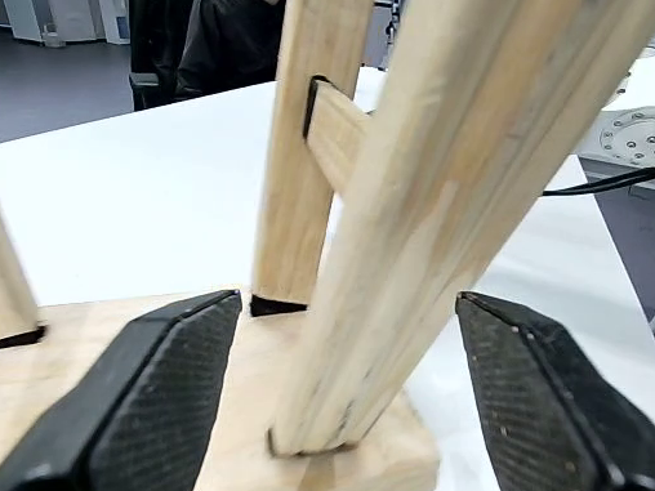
**Need the farther of the surface at x=583, y=360 and the surface at x=209, y=422 from the camera.**
The surface at x=209, y=422

**How much distance lies between the surface at x=209, y=422 and the surface at x=516, y=311, point to point?**
7.0 centimeters

**Camera-to-surface at x=535, y=342 range?**
6.4 centimeters

**Distance from camera to the surface at x=175, y=338: does it exceed 20 centimeters? (yes/no)**
No

